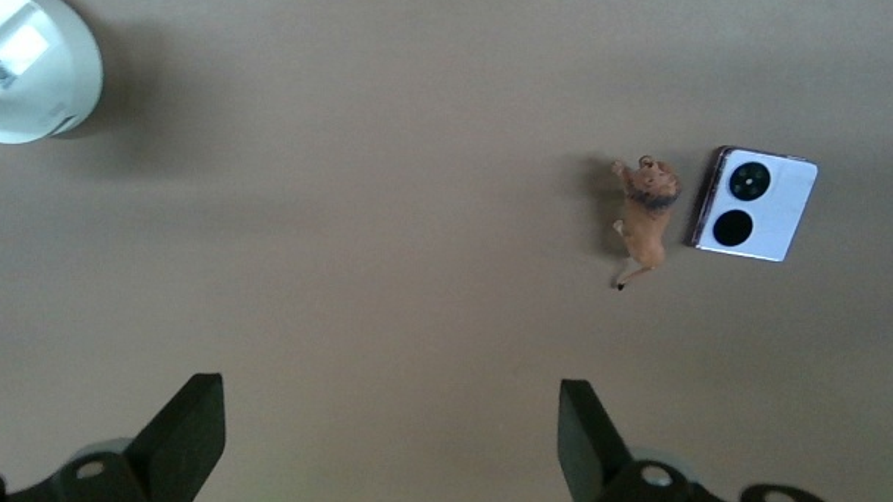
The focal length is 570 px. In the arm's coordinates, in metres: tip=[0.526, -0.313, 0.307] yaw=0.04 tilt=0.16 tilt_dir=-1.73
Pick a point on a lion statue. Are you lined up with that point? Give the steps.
Lion statue: at (646, 217)
Spot straight below the gripper: (426, 181)
Gap right in the picture ~ 0.160 m
Gap up in the picture ~ -0.016 m
Picture right, in the arm's axes = (cos(yaw), sin(yaw)) = (cos(0.04), sin(0.04)) = (0.999, 0.040)
Picture up, in the arm's axes = (-sin(yaw), cos(yaw)) = (-0.040, 0.999)
Move = gap right * picture right + gap up * picture up = 0.160 * (0.999, 0.040) + (-0.016) * (-0.040, 0.999) = (0.160, -0.010) m
Target = tip + move = (0.526, -0.313) + (0.160, -0.010) = (0.686, -0.323) m
Length of the move = sqrt(0.160**2 + (-0.010)**2) = 0.160 m
Lined up (within 0.02 m)? 0.160 >= 0.02, so no
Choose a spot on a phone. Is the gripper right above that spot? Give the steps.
Phone: at (752, 204)
Spot straight below the gripper: (426, 181)
Gap right in the picture ~ 0.257 m
Gap up in the picture ~ -0.018 m
Picture right, in the arm's axes = (cos(yaw), sin(yaw)) = (cos(0.04), sin(0.04)) = (0.999, 0.040)
Picture up, in the arm's axes = (-sin(yaw), cos(yaw)) = (-0.040, 0.999)
Move = gap right * picture right + gap up * picture up = 0.257 * (0.999, 0.040) + (-0.018) * (-0.040, 0.999) = (0.257, -0.008) m
Target = tip + move = (0.526, -0.313) + (0.257, -0.008) = (0.783, -0.321) m
Length of the move = sqrt(0.257**2 + (-0.008)**2) = 0.257 m
Lined up (within 0.02 m)? 0.257 >= 0.02, so no
